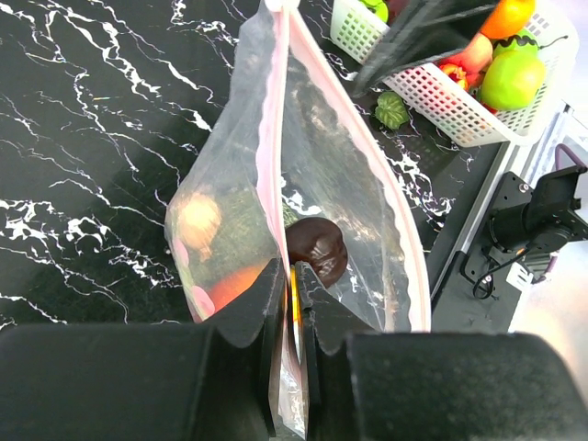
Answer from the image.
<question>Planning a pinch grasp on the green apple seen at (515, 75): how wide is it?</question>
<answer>3 in.</answer>
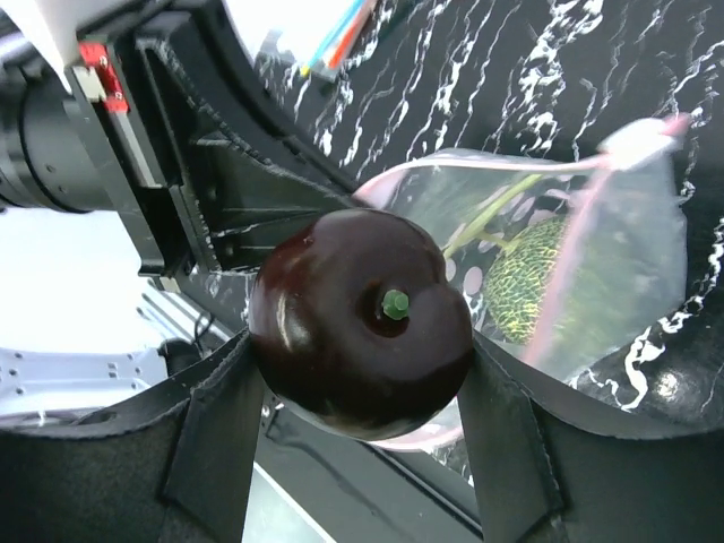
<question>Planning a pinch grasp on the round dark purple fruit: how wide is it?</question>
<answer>2 in.</answer>
